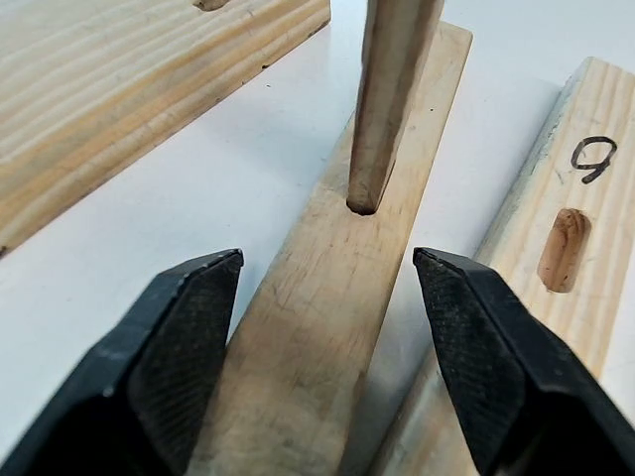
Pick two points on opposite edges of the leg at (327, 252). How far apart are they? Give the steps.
True size ≈ 3.8 cm
Endpoints: (285, 239), (396, 274)
Size in the image = √((396 - 285)² + (274 - 239)²) = 116 px
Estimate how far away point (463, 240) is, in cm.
12.5
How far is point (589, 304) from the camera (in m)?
0.10
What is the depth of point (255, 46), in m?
0.16
